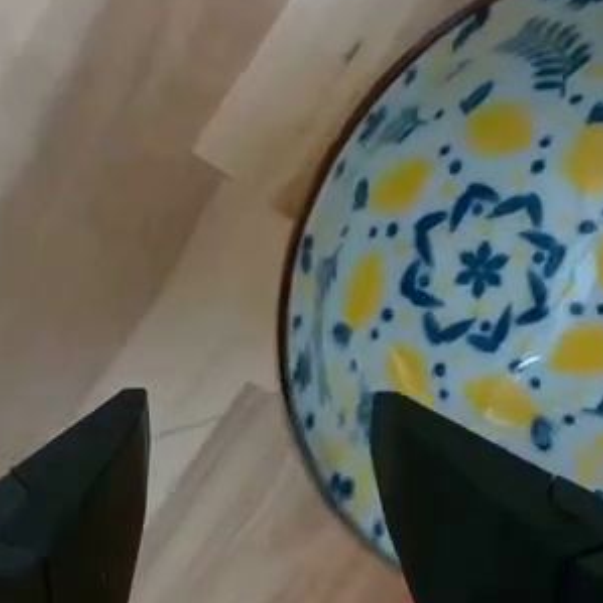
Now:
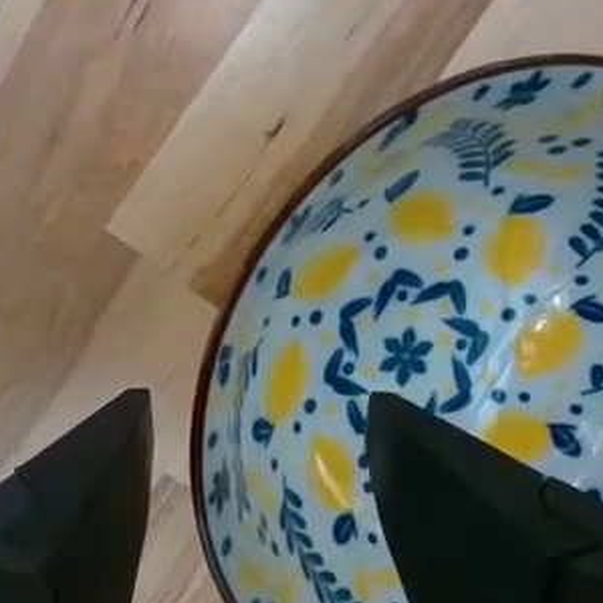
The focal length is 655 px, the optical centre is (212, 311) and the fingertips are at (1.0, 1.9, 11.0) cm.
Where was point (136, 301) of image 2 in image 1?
[220, 217]
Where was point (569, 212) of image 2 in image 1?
out of view
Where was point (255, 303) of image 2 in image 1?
[331, 214]
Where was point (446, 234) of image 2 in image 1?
[522, 148]
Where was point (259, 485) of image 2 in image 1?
[339, 379]
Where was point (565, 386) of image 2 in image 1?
out of view
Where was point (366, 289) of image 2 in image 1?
[441, 203]
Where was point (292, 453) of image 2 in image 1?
[370, 356]
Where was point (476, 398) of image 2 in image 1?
[553, 311]
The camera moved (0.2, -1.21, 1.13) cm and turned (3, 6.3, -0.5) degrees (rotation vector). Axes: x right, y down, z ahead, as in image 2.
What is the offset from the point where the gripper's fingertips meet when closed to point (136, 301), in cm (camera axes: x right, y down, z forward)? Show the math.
Same point in image 1: (220, 217)
Lens distortion: small
Without the rotation = (220, 217) rotated by (-3, -6.3, 0.5) degrees = (149, 251)
Disparity in y = 251 − 301 = -50 px
Pixels from centre = 251 − 311 = -60 px
Depth = (focal length × move down − pixels from centre × move ahead) ÷ disparity = (655 × (-1.21) − (-60) × 1.13) ÷ (-50) = (-792.55 − (-67.8)) ÷ (-50) = -724.75 ÷ (-50) = 14.5 cm
Right of the camera = (x − centre x) × depth ÷ focal length = (136 − 212) × 14.5 ÷ 655 = -1.7 cm
Down from the camera = (y − centre y) × depth ÷ focal length = (301 − 311) × 14.5 ÷ 655 = -0.2 cm
Offset = (right, down, depth) − fingertips = (-1.7, -0.2, 14.5) − (1.0, 1.9, 11.0) = (-2.7, -2.1, 3.5) cm
Would closing now pinch that exact spot? no
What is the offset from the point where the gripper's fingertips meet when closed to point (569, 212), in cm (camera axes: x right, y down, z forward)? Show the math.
Same point in image 1: out of view, so can't triangulate
Depth ≈ 13.9 cm
Right of the camera = (x − centre x) × depth ÷ focal length = (569 − 212) × 13.9 ÷ 655 = 7.6 cm
Down from the camera = (y − centre y) × depth ÷ focal length = (212 − 311) × 13.9 ÷ 655 = -2.1 cm
Offset = (right, down, depth) − fingertips = (7.6, -2.1, 13.9) − (1.0, 1.9, 11.0) = (6.6, -4.0, 2.9) cm
Would closing now pinch that exact spot? no
